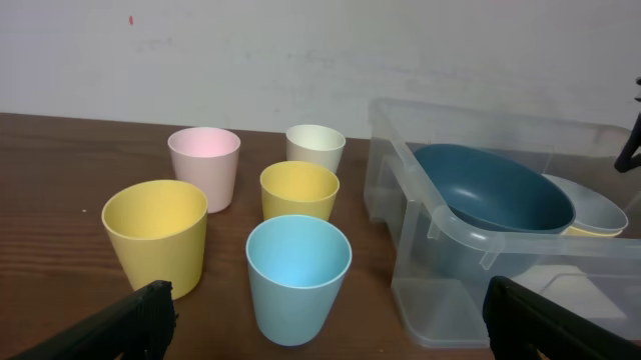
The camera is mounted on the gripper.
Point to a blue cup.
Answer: [298, 275]
